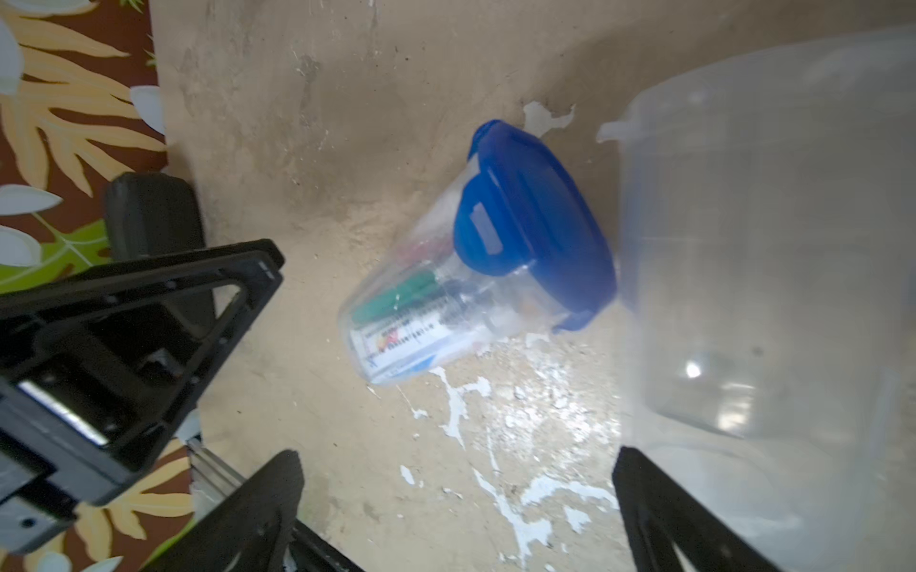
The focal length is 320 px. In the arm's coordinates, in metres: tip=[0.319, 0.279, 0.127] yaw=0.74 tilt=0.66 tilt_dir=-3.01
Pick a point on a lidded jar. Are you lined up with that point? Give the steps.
Lidded jar: pixel (421, 306)
Where the gripper would land if it went straight down: (563, 357)
Gap right in the image ≈ -0.048 m
Gap up in the image ≈ 0.035 m
Image right, in the arm's axes = (cos(yaw), sin(yaw)) = (cos(0.74), sin(0.74)) = (0.738, 0.674)
Image up, in the arm's axes = (-sin(yaw), cos(yaw)) = (-0.674, 0.738)
Move = gap right × image right + gap up × image up = -0.048 × (0.738, 0.674) + 0.035 × (-0.674, 0.738) = (-0.059, -0.007) m
Goal = tip + move = (0.319, 0.279) + (-0.059, -0.007) = (0.260, 0.272) m
Distance to move = √((-0.059)² + (-0.007)²) = 0.059 m
Lined up (within 0.02 m)? 0.059 ≥ 0.02, so no
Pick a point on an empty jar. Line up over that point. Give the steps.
Empty jar: pixel (768, 248)
Where the gripper would land if it went straight down: (563, 357)
Gap right in the image ≈ 0.086 m
Gap up in the image ≈ 0.061 m
Image right, in the arm's axes = (cos(yaw), sin(yaw)) = (cos(0.74), sin(0.74)) = (0.738, 0.674)
Image up, in the arm's axes = (-sin(yaw), cos(yaw)) = (-0.674, 0.738)
Move = gap right × image right + gap up × image up = 0.086 × (0.738, 0.674) + 0.061 × (-0.674, 0.738) = (0.022, 0.103) m
Goal = tip + move = (0.319, 0.279) + (0.022, 0.103) = (0.341, 0.382) m
Distance to move = √(0.022² + 0.103²) = 0.105 m
Lined up before moving (within 0.02 m)? 0.105 ≥ 0.02, so no
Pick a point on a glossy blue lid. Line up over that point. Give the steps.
Glossy blue lid: pixel (535, 231)
Where the gripper would land if it went straight down: (563, 357)
Gap right in the image ≈ 0.008 m, ignoring height (the point only appears left of the landing spot because of the viewpoint)
Gap up in the image ≈ 0.066 m
Image right, in the arm's axes = (cos(yaw), sin(yaw)) = (cos(0.74), sin(0.74)) = (0.738, 0.674)
Image up, in the arm's axes = (-sin(yaw), cos(yaw)) = (-0.674, 0.738)
Move = gap right × image right + gap up × image up = 0.008 × (0.738, 0.674) + 0.066 × (-0.674, 0.738) = (-0.039, 0.054) m
Goal = tip + move = (0.319, 0.279) + (-0.039, 0.054) = (0.280, 0.333) m
Distance to move = √((-0.039)² + 0.054²) = 0.067 m
Lined up before moving (within 0.02 m)? 0.067 ≥ 0.02, so no
